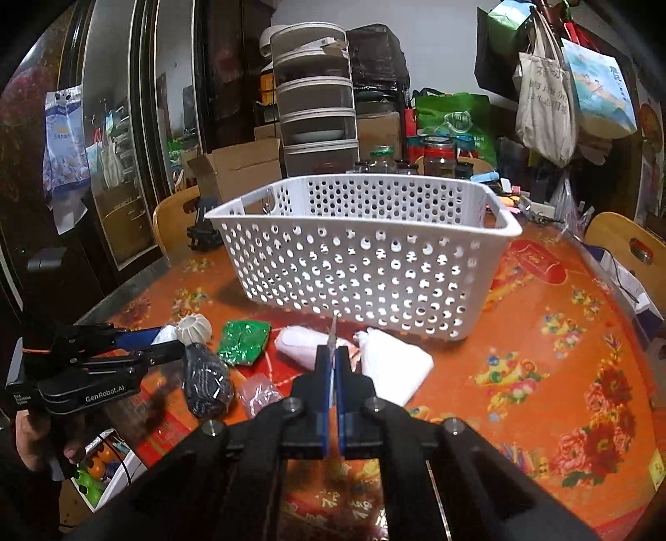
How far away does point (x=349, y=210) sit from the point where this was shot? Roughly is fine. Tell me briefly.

Somewhere near 15 inches.

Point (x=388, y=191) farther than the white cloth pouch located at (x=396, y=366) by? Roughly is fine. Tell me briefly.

Around 7 inches, I think.

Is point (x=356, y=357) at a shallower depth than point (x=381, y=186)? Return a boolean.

True

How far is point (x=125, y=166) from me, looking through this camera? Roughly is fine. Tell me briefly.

The depth is 35 inches.

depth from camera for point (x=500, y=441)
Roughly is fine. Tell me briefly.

Looks like 5 inches.

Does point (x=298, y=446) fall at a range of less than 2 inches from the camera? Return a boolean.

False

